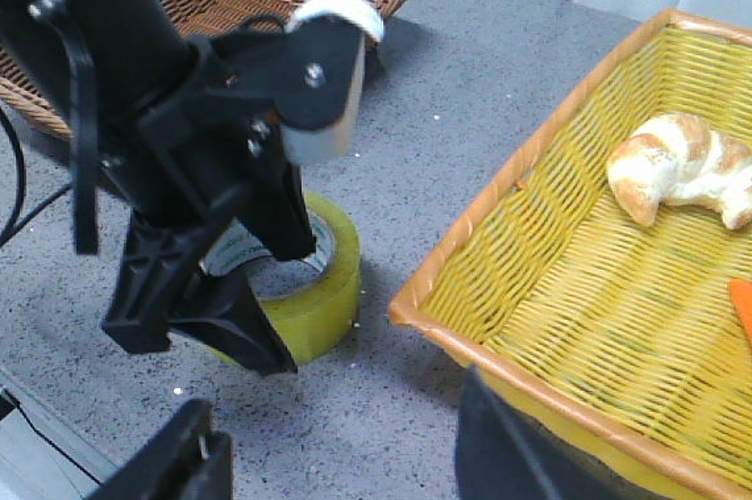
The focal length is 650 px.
If a detector's box for the tape at (314, 315) landed squarely on the croissant at (674, 161), is the box displaced to the left or right of where it belongs?
1) right 2) left
1
If this photo were flipped horizontally, which side of the croissant at (674, 161) would the tape at (314, 315) appear on, left or right?
1) left 2) right
2
